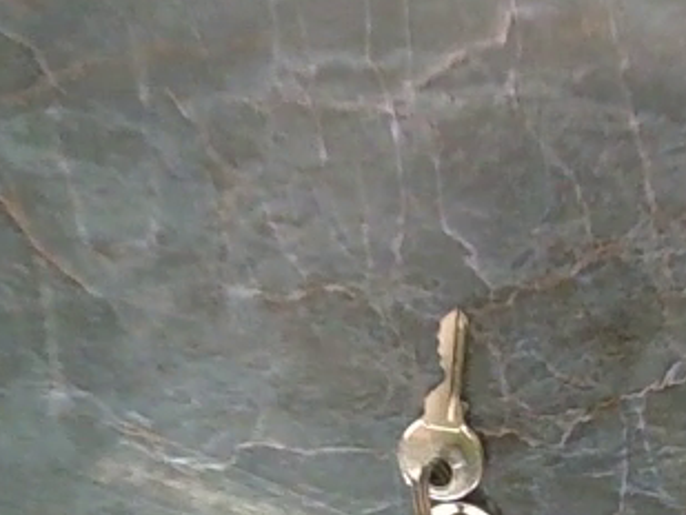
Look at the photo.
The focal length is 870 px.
> I want to know how far point (147, 116) is from the camera.
14.6 cm
> What's the distance from my viewpoint to point (81, 453)?
15.8 cm
> From the camera, how far is point (642, 158)?
12.4 cm
> What's the depth of point (402, 478) in this frame?
14.2 cm
> How far into the scene is point (531, 476), counting from the camera?
13.6 cm
> In the actual world, point (147, 116) is how far from point (402, 478)?
7.2 cm
